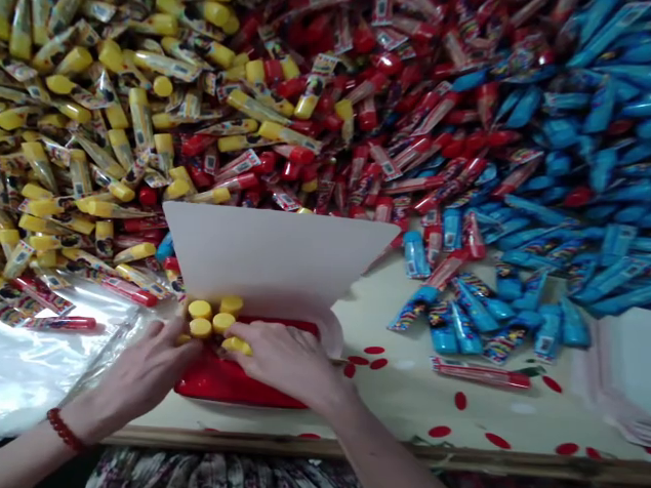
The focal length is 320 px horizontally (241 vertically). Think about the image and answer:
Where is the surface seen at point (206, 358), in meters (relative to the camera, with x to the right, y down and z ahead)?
(-0.141, 0.189, 0.361)

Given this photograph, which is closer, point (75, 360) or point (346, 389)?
point (346, 389)

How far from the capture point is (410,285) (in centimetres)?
59.2

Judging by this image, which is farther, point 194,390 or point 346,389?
point 194,390

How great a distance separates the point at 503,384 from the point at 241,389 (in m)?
0.34

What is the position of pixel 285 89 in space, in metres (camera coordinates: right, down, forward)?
(-0.069, -0.308, 0.560)

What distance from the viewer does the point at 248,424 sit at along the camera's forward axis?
1.166ft

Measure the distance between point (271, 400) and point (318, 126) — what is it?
0.57 m

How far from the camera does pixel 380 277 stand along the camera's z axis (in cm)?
58.7

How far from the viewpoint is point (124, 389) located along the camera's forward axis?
0.21 m

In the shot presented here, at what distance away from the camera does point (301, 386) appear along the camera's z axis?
0.834 feet

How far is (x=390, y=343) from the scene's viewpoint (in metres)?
0.50

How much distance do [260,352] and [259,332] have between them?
0.082 feet

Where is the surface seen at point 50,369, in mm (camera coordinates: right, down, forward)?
(-359, 218, 316)

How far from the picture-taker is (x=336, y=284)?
0.33 metres

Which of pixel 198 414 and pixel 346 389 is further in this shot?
pixel 198 414

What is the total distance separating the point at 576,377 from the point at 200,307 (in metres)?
0.53

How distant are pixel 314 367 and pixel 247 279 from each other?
126 millimetres

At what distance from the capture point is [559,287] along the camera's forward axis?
643 millimetres

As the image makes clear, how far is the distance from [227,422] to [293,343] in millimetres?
209

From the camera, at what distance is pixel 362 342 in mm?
494
